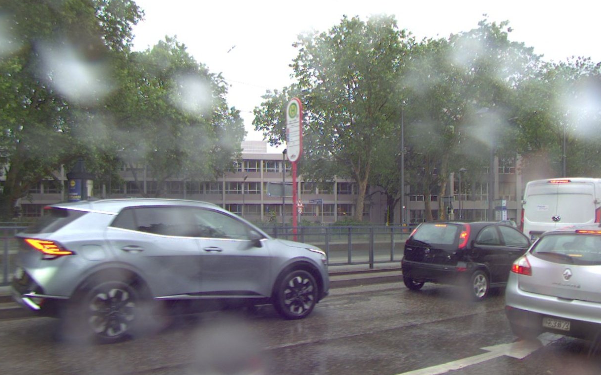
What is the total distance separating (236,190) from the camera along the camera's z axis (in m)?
69.8

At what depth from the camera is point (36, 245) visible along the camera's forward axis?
526 cm

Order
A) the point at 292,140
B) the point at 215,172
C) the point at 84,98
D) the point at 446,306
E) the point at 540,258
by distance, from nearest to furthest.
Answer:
the point at 540,258, the point at 446,306, the point at 292,140, the point at 84,98, the point at 215,172

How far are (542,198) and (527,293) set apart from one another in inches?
330

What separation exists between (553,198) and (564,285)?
839cm

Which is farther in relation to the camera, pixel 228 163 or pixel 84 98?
pixel 228 163

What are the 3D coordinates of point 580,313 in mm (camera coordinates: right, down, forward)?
(2838, 1240, 4997)

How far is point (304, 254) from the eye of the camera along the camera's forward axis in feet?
23.2

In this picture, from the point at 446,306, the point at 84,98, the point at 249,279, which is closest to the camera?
the point at 249,279

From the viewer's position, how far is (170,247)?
5.86 meters

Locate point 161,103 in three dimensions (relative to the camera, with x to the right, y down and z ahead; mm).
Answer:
(-9048, -5182, 31295)

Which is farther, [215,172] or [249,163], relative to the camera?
[249,163]

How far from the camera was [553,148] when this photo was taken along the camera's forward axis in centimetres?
5971

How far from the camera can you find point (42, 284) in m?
5.16

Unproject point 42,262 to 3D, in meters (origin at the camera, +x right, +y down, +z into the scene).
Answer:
(-2.85, 0.79, 5.19)

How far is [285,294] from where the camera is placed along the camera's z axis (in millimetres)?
6896

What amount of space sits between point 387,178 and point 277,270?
173ft

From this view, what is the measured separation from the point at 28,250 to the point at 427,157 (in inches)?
2184

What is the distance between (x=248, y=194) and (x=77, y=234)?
2557 inches

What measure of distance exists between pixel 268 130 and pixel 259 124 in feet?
4.31

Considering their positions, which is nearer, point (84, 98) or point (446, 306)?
point (446, 306)

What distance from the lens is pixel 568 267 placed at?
17.1ft

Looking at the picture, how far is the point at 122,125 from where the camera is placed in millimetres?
33350
